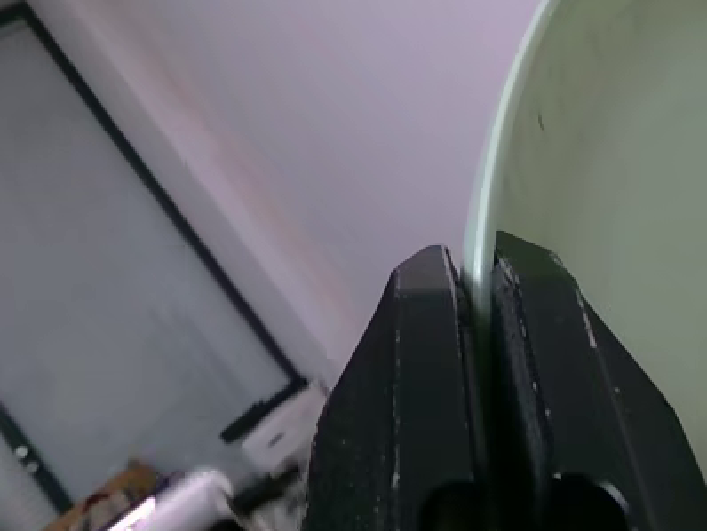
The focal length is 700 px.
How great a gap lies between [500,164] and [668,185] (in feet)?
0.191

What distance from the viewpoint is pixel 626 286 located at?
0.122 m

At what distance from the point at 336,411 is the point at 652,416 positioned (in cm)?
3.0

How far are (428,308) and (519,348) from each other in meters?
0.010

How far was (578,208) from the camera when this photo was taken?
0.390 feet

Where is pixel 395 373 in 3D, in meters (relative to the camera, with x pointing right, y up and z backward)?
(0.004, -0.010, -0.067)

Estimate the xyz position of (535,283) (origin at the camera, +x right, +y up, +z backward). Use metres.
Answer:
(0.020, -0.002, -0.075)

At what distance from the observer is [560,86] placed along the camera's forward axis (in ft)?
0.375

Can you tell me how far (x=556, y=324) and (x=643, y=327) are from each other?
6.0 cm

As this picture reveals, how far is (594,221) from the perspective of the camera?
12.1 centimetres

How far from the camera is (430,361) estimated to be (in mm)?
67

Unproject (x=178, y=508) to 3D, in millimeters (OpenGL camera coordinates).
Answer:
(-71, -100, -298)

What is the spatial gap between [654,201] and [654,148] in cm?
1.1

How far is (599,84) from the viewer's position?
0.121 m

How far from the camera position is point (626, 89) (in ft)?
0.410

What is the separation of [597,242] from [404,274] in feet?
0.181

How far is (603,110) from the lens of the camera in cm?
12.3

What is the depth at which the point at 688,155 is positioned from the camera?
0.430 feet

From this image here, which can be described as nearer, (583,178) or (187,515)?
(583,178)
